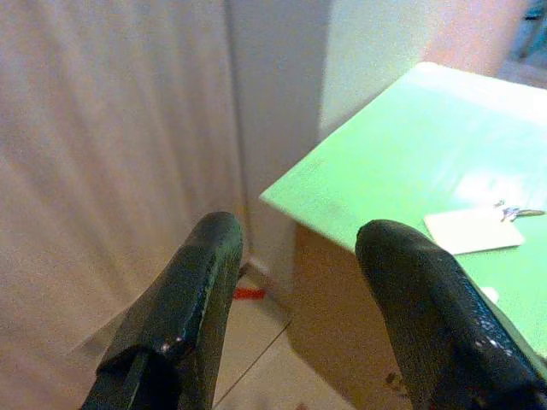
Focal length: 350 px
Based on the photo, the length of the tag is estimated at 3 inches.
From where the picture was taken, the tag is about 14 inches away.
